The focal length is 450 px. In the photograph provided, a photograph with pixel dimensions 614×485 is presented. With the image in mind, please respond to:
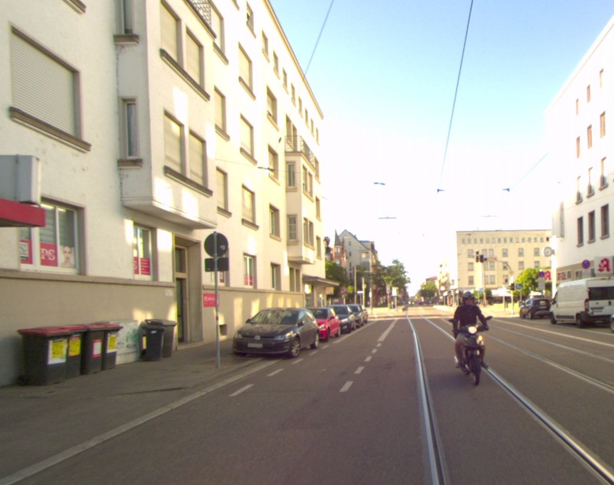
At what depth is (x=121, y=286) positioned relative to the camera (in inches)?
507

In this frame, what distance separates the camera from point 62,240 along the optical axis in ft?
39.5

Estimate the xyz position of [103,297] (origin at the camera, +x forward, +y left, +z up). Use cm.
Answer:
(1229, 472, -144)

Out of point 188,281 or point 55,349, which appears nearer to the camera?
point 55,349

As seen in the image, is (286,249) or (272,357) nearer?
(272,357)

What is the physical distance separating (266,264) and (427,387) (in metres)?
16.9

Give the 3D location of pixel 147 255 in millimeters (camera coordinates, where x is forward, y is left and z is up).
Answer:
(14690, 4434, -507)

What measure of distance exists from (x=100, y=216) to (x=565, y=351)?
13109 mm

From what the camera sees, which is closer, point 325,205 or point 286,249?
point 286,249

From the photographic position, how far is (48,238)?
11867 mm

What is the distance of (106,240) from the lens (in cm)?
1269

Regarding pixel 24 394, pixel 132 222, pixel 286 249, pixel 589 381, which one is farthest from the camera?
pixel 286 249

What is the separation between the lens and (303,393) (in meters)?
8.27

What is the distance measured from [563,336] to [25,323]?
1705 centimetres

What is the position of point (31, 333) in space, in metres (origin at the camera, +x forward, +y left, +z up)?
(10.17, 5.22, -1.88)

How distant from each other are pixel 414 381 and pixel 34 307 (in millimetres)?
7746

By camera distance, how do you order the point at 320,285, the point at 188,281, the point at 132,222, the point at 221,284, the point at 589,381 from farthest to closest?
the point at 320,285 > the point at 221,284 > the point at 188,281 > the point at 132,222 > the point at 589,381

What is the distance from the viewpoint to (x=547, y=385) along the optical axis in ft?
23.7

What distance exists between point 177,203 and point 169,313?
11.1 feet

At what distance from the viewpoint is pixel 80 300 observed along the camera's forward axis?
37.8 feet

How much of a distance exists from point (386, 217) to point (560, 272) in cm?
1562

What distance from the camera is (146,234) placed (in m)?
14.7

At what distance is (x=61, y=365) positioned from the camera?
31.6ft
